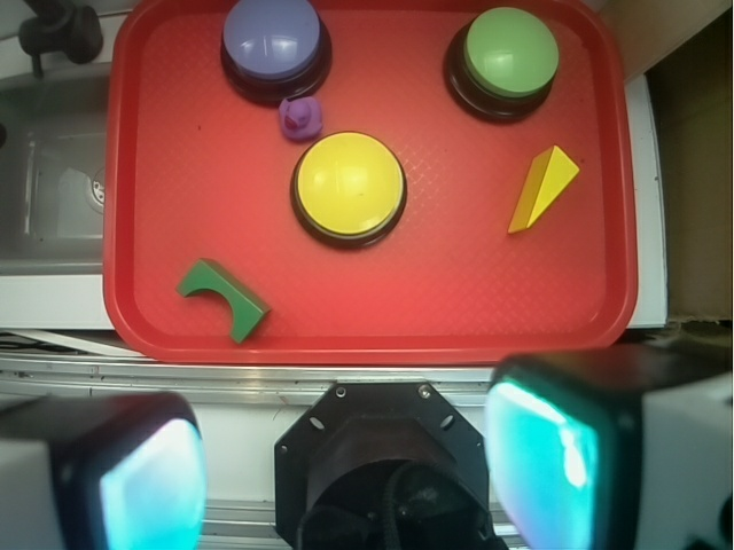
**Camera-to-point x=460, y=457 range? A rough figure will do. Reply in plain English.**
From the viewpoint of this photo, point x=460, y=457 is 26 centimetres away.

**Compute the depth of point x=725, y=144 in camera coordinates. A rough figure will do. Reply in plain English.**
Point x=725, y=144 has a depth from the camera of 25 centimetres.

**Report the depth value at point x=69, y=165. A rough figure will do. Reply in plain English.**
In this image, the depth of point x=69, y=165 is roughly 29 centimetres.

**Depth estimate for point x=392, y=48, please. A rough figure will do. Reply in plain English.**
The distance from the camera to point x=392, y=48 comes out to 30 centimetres.

